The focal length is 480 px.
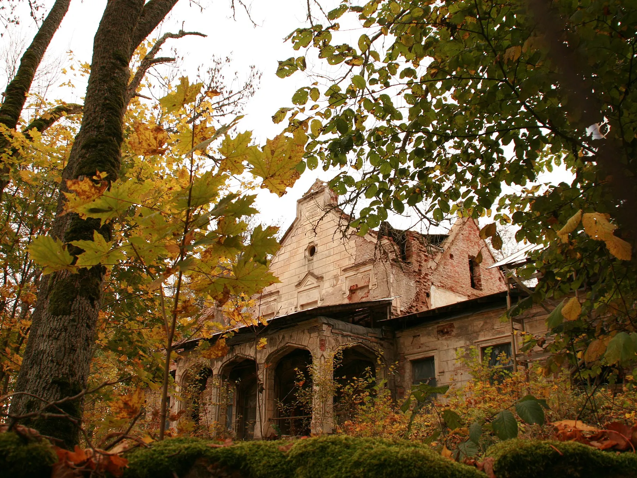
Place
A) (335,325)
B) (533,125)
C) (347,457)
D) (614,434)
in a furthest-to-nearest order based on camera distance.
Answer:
(335,325) > (533,125) > (614,434) > (347,457)

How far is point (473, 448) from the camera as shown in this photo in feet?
6.64

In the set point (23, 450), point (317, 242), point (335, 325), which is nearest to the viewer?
point (23, 450)

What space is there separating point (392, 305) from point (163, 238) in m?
14.4

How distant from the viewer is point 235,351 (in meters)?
15.4

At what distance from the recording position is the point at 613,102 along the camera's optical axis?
3.15 m

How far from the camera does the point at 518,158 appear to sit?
14.0ft

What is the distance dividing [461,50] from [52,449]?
3923mm

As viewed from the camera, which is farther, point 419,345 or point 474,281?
point 474,281

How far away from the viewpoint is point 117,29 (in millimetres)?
3585

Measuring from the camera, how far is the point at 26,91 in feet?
26.3

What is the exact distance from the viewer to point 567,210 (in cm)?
433

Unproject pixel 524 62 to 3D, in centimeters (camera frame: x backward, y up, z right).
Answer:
(-349, 128, 149)

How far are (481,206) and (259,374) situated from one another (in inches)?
461

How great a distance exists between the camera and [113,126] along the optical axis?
124 inches

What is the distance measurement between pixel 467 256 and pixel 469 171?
15.9 m

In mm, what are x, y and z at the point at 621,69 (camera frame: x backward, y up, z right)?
(-3134, 1101, 1974)

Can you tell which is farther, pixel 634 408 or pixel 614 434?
pixel 634 408

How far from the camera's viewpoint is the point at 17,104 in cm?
790

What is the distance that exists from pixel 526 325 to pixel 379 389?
13.5 ft

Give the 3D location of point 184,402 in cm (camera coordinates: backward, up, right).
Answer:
(-1568, -531, -436)

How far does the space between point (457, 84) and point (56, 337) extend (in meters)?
3.78

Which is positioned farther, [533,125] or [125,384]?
[125,384]
